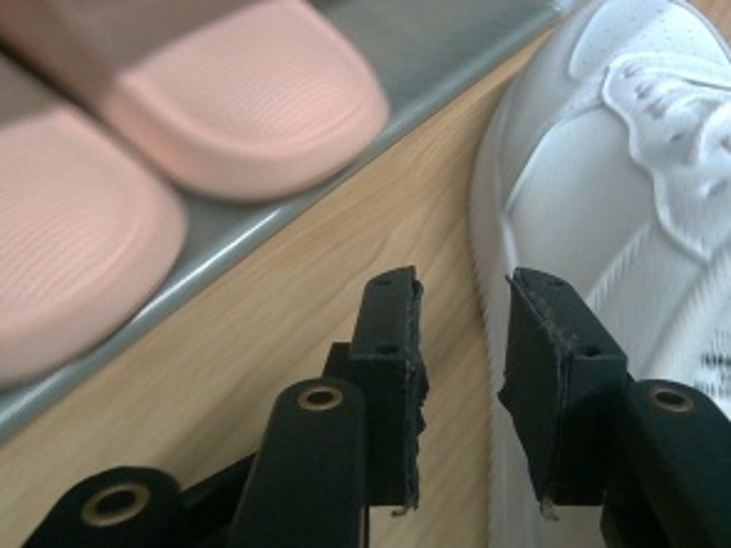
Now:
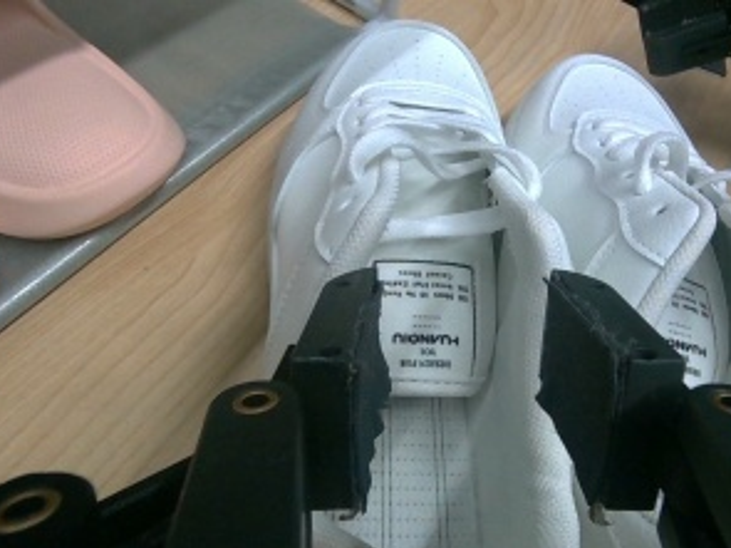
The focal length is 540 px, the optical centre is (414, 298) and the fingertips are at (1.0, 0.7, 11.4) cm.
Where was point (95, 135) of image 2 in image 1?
[307, 89]
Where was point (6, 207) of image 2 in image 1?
[212, 162]
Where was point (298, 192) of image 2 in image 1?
[553, 171]
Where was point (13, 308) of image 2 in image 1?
[201, 278]
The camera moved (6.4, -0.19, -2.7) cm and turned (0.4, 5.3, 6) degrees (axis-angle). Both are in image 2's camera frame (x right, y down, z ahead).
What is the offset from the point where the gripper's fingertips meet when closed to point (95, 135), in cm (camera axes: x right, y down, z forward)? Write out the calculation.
Match in image 1: (307, 89)
Lens distortion: small
With the camera's turn undone = (307, 89) rotated by (-0.4, -5.3, -6) degrees = (233, 103)
Disparity in x = 233 - 95 = 138 px
Pixels from centre = 233 - 414 = -181 px
Depth = (focal length * move right - pixels from centre * move ahead) / disparity = (540 * 6.4 - (-181) * (-2.7)) / 138 = (3456 - 488.7) / 138 = 2967.3 / 138 = 21.5 cm
Right of the camera = (x - centre x) * depth / focal length = (95 - 414) * 21.5 / 540 = -12.7 cm
Down from the camera = (y - centre y) * depth / focal length = (135 - 298) * 21.5 / 540 = -6.5 cm
Offset = (right, down, depth) - fingertips = (-12.7, -6.5, 21.5) - (1.0, 0.7, 11.4) = (-13.7, -7.2, 10.1) cm
Between the fingers? no
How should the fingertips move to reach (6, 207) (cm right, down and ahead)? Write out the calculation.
Match in image 1: (212, 162)
Lens distortion: small
With the camera's turn undone = (212, 162) rotated by (-0.4, -5.3, -6) degrees = (140, 186)
Disparity in x = 140 - 6 = 134 px
Pixels from centre = 140 - 414 = -274 px
Depth = (focal length * move right - pixels from centre * move ahead) / disparity = (540 * 6.4 - (-274) * (-2.7)) / 134 = (3456 - 739.8) / 134 = 2716.2 / 134 = 20.3 cm
Right of the camera: about -15.5 cm
Down from the camera: about -3.5 cm
Offset = (right, down, depth) - fingertips = (-15.5, -3.5, 20.3) - (1.0, 0.7, 11.4) = (-16.5, -4.2, 8.9) cm
Between the fingers? no
